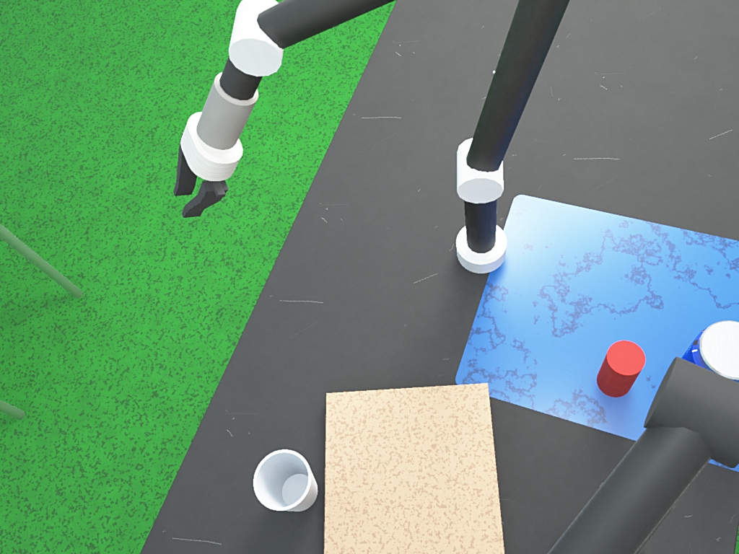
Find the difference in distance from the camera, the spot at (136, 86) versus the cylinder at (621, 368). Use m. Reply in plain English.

by 1.66 metres

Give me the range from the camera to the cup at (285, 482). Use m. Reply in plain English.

Approximately 0.86 metres.

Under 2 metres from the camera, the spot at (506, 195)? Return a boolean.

True

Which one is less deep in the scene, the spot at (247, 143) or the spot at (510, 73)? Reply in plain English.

the spot at (510, 73)

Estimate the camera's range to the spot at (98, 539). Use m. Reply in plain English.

Roughly 1.73 metres.

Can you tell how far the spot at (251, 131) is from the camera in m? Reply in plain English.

2.26 metres, roughly.

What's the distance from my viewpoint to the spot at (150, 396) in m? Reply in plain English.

The spot at (150, 396) sits about 1.88 metres away.

